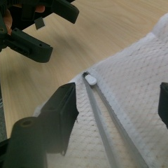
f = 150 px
Input: Which one is closer up, the spot at pixel 92,8 or the zipper tape at pixel 110,118?
Output: The zipper tape at pixel 110,118.
Input: I want to know how far the spot at pixel 112,50 is from the camera. Answer in metres.
Output: 0.232 m.
Input: In this picture, how far from the camera is the spot at pixel 99,115? Answer in metres.
Output: 0.176 m.
Input: please estimate depth for the spot at pixel 1,148
Answer in metres.
Output: 0.067 m.
Input: Can you tell me whether the spot at pixel 102,14 or the spot at pixel 148,42 is closer to the camera?
Output: The spot at pixel 148,42.
